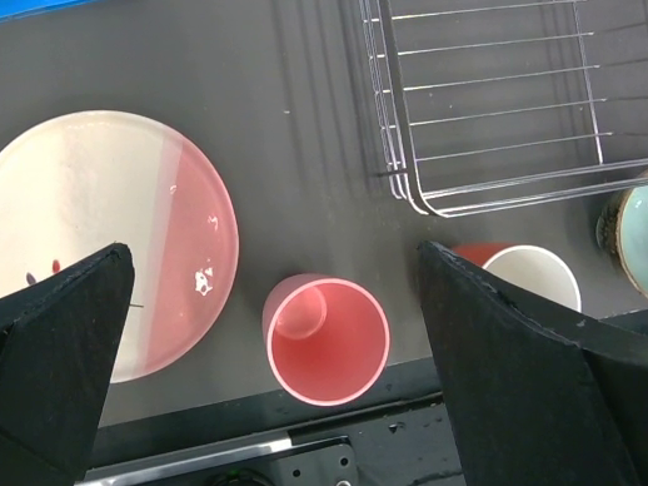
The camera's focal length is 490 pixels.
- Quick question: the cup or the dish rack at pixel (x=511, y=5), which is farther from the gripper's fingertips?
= dish rack
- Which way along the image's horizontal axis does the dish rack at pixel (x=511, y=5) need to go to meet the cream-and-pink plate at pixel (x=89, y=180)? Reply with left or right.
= left
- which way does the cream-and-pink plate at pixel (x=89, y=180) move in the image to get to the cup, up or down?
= down
